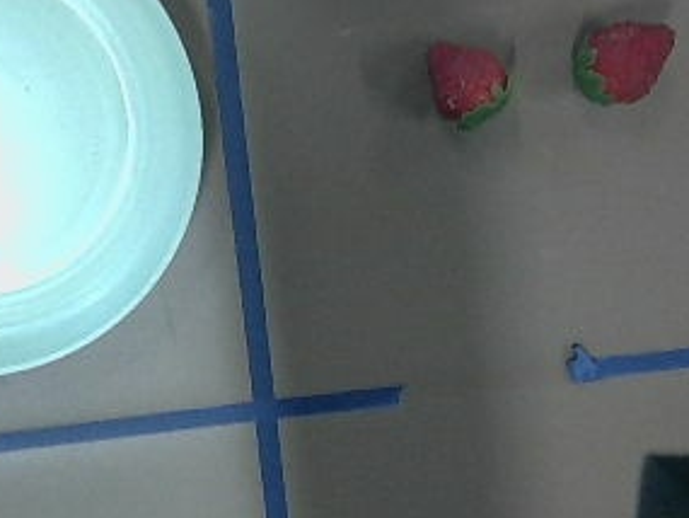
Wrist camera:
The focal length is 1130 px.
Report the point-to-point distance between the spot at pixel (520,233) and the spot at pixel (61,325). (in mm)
200
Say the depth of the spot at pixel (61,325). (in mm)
464
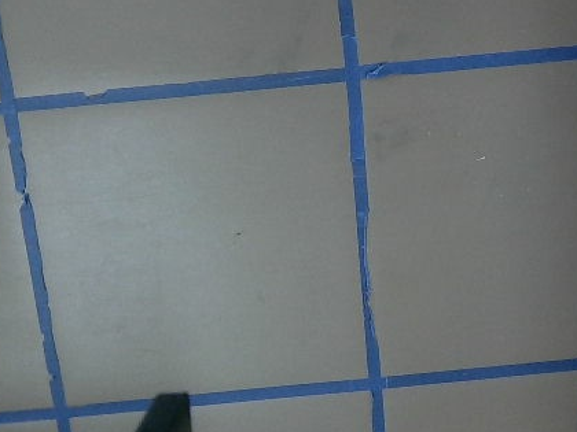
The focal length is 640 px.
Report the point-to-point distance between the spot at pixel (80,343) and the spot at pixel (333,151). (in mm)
240
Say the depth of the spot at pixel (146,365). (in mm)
503
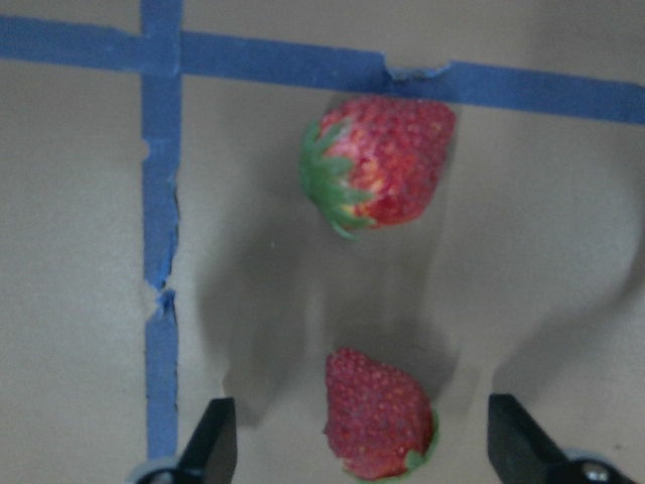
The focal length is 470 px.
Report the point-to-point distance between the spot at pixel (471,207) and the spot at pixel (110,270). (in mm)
102
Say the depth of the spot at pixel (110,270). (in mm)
131
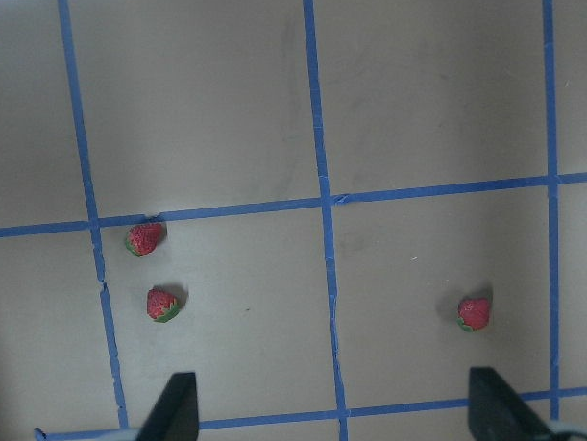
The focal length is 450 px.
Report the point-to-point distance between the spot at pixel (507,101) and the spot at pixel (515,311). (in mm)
224
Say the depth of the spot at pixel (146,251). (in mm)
452
